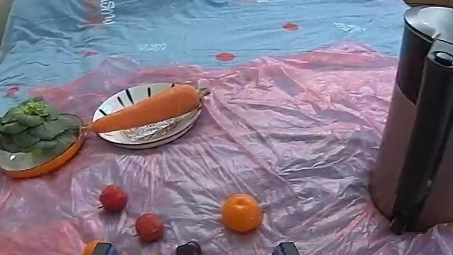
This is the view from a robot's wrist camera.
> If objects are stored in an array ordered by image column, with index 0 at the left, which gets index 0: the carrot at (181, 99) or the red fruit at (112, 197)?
the red fruit
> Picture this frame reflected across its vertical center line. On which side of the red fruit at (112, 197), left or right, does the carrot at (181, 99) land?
left
